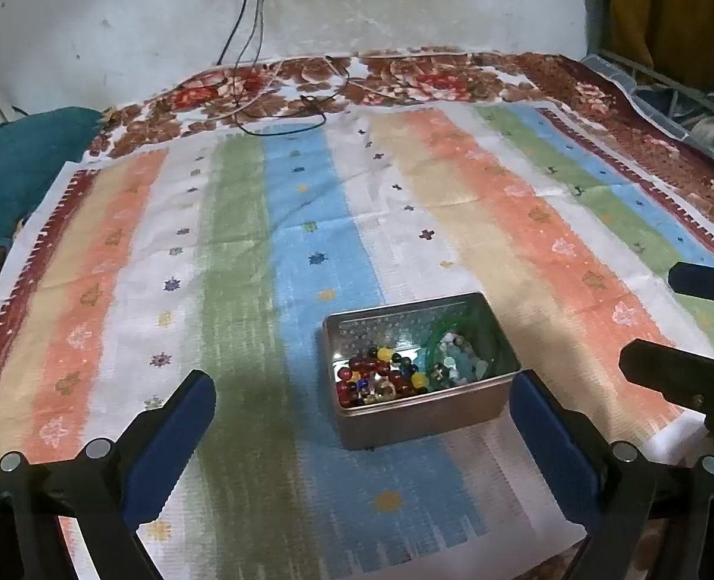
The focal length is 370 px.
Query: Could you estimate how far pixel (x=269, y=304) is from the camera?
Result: 15.3 in
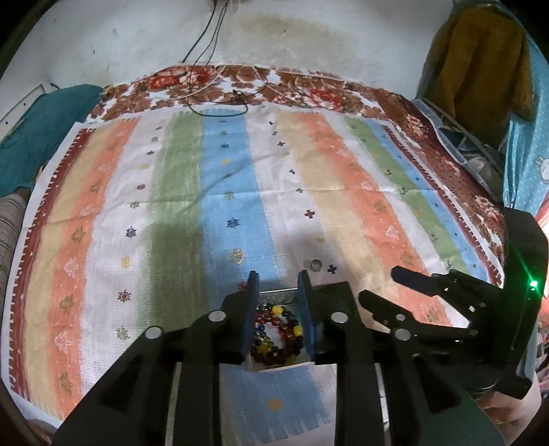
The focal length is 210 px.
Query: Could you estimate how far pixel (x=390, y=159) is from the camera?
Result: 24.2 in
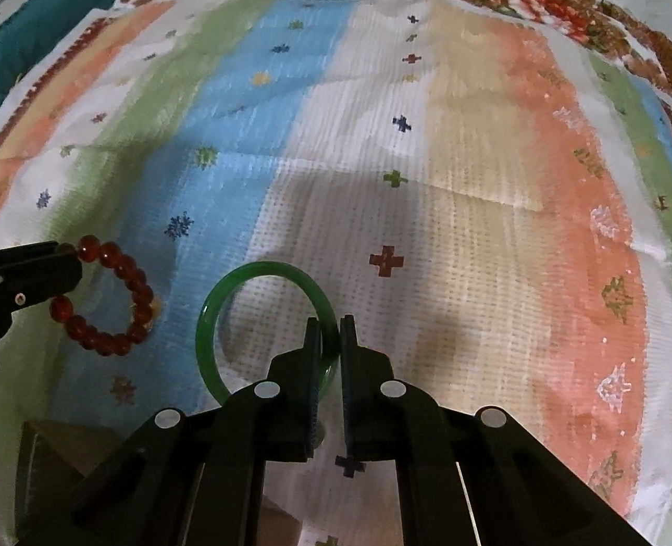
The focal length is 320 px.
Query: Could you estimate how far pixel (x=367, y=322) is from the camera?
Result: 6.8 in
